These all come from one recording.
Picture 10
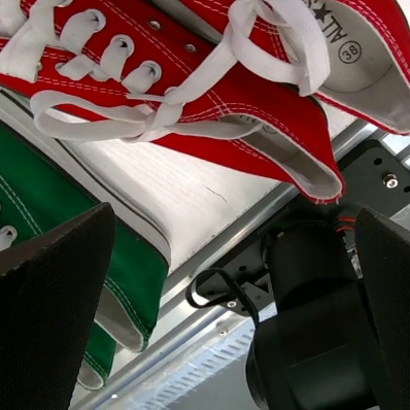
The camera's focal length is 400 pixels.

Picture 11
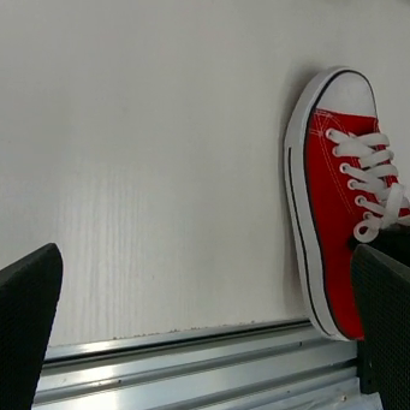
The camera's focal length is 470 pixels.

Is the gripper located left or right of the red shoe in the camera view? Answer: left
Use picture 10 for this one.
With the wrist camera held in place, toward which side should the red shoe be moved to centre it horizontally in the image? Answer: right
